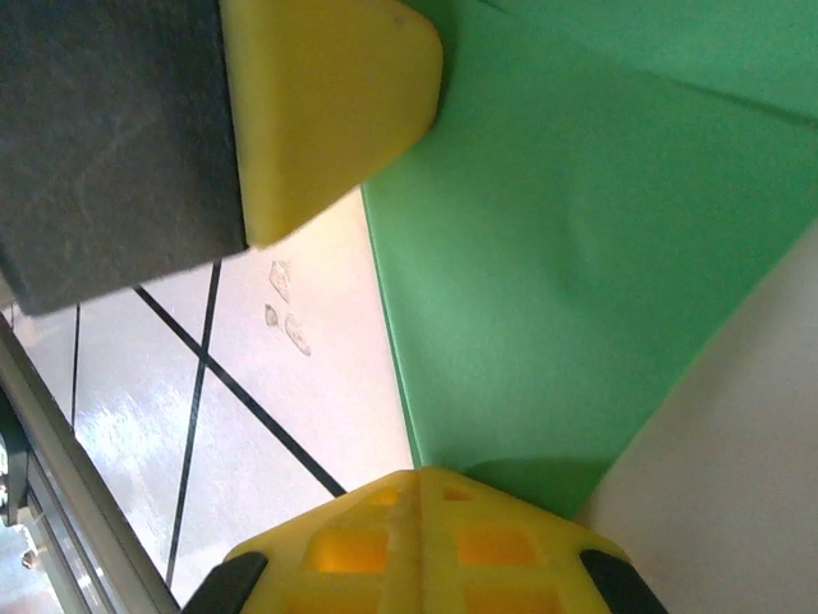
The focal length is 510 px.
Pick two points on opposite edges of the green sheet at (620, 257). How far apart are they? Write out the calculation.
Physical size ≈ 6.3 cm
Edges: (376, 257), (779, 257)
Apparent size = 779 - 376 = 403 px
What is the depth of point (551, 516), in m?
0.07
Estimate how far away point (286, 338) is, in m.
0.12
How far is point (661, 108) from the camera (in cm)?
6.3
